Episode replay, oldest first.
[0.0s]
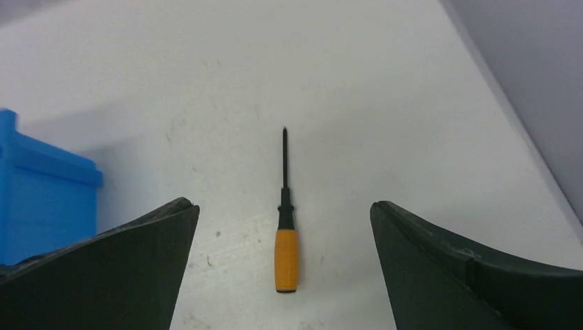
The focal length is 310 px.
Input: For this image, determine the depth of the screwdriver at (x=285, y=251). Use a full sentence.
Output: From the viewpoint of this photo, the screwdriver at (x=285, y=251) is 27.5 cm away.
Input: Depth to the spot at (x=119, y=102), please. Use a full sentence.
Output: In camera coordinates, the spot at (x=119, y=102) has a depth of 35.5 cm.
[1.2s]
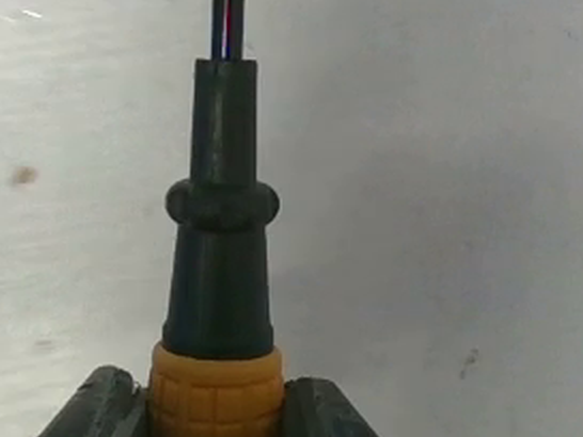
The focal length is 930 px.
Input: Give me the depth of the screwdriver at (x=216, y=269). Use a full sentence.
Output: From the lens, the screwdriver at (x=216, y=269) is about 12.1 cm away.
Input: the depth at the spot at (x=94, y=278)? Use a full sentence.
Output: The spot at (x=94, y=278) is at a depth of 19.7 cm.
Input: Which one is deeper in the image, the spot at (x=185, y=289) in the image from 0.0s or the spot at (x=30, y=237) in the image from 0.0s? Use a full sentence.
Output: Between the spot at (x=30, y=237) in the image from 0.0s and the spot at (x=185, y=289) in the image from 0.0s, the object deeper in the scene is the spot at (x=185, y=289) in the image from 0.0s.
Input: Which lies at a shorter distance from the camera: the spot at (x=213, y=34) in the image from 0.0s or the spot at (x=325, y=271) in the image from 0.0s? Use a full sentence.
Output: Out of the spot at (x=213, y=34) in the image from 0.0s and the spot at (x=325, y=271) in the image from 0.0s, closest to the camera is the spot at (x=325, y=271) in the image from 0.0s.
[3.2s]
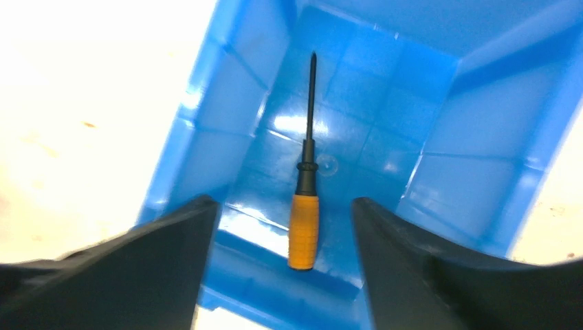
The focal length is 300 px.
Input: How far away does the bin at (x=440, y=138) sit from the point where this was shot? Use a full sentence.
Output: The depth of the bin at (x=440, y=138) is 21.1 cm.
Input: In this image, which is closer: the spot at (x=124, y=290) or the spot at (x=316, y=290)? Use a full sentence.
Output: Depth-wise, of the spot at (x=124, y=290) and the spot at (x=316, y=290), the nearer is the spot at (x=124, y=290).
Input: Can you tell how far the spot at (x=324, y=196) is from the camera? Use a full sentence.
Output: In this image, the depth of the spot at (x=324, y=196) is roughly 24.0 cm.
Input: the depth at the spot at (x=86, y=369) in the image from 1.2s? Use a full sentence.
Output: The spot at (x=86, y=369) in the image from 1.2s is at a depth of 20.1 cm.
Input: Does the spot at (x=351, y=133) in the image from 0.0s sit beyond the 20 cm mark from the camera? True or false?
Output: true
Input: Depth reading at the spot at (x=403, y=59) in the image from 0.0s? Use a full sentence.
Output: The distance between the camera and the spot at (x=403, y=59) in the image from 0.0s comes out to 32.7 cm.
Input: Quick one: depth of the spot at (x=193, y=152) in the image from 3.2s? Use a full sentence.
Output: The range from the camera to the spot at (x=193, y=152) in the image from 3.2s is 14.9 cm.
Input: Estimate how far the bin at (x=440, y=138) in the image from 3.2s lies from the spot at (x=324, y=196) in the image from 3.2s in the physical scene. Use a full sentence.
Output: The bin at (x=440, y=138) in the image from 3.2s lies at a distance from the spot at (x=324, y=196) in the image from 3.2s of about 9.5 cm.
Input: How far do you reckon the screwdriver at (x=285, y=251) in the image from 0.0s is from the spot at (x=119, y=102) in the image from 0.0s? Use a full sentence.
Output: distance from the screwdriver at (x=285, y=251) in the image from 0.0s to the spot at (x=119, y=102) in the image from 0.0s is roughly 26.3 cm
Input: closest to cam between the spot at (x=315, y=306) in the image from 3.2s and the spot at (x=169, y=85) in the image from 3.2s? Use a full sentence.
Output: Weighing the spot at (x=315, y=306) in the image from 3.2s against the spot at (x=169, y=85) in the image from 3.2s for camera distance, the nearer is the spot at (x=315, y=306) in the image from 3.2s.
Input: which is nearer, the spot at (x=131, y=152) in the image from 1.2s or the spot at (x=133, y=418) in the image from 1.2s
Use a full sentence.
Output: Between the spot at (x=131, y=152) in the image from 1.2s and the spot at (x=133, y=418) in the image from 1.2s, the one more in the foreground is the spot at (x=133, y=418) in the image from 1.2s.
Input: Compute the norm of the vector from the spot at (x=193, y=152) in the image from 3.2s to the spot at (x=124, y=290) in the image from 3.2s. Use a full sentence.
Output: distance from the spot at (x=193, y=152) in the image from 3.2s to the spot at (x=124, y=290) in the image from 3.2s is roughly 8.9 cm
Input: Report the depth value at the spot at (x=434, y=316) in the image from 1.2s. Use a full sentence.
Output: The spot at (x=434, y=316) in the image from 1.2s has a depth from the camera of 20.7 cm.
